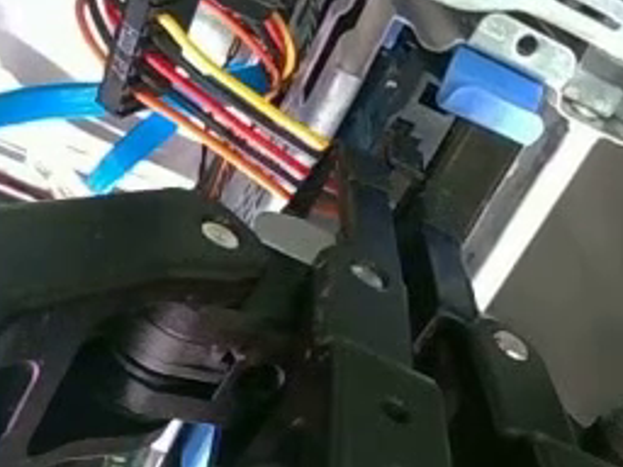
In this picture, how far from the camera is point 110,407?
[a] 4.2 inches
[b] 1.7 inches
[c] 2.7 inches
a
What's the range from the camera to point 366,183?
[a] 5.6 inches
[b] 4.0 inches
a
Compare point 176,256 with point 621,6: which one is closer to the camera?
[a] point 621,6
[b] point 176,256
b
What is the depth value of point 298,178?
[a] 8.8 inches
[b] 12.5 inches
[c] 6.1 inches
c
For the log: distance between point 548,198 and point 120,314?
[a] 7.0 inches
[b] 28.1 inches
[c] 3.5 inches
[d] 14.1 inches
c
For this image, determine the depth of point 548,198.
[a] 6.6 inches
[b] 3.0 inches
a
